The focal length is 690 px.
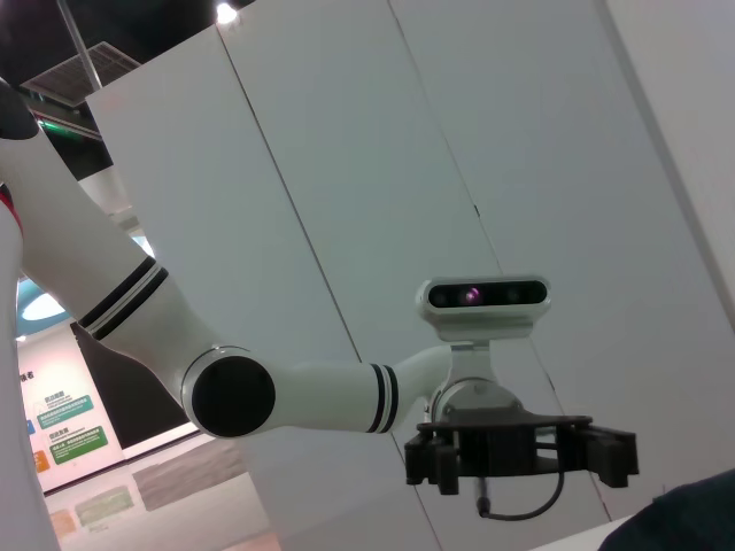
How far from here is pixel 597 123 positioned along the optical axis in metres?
1.30

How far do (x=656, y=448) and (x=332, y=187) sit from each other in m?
0.83

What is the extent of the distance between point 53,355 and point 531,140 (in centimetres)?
468.8

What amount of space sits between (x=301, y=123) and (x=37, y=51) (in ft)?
10.17

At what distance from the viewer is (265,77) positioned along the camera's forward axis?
1460 millimetres

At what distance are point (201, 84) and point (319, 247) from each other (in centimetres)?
43.6

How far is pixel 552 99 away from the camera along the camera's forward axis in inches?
51.64

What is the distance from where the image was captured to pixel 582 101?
129.9cm

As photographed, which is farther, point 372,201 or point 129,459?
point 129,459

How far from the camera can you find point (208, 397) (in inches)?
21.66

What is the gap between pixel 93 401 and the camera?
200.56 inches

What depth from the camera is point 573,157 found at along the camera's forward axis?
131.7cm

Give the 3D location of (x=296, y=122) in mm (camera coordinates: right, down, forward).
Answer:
(-163, -325, 1452)

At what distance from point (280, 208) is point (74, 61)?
3117 mm

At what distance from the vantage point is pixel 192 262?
1.55m

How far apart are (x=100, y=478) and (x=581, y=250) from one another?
4.81m

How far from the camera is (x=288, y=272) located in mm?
1501

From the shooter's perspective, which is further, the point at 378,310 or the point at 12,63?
the point at 12,63

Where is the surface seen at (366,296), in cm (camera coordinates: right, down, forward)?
(-1.7, 4.0, 145.6)

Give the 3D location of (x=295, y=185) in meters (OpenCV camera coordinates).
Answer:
(-0.168, -0.196, 1.469)
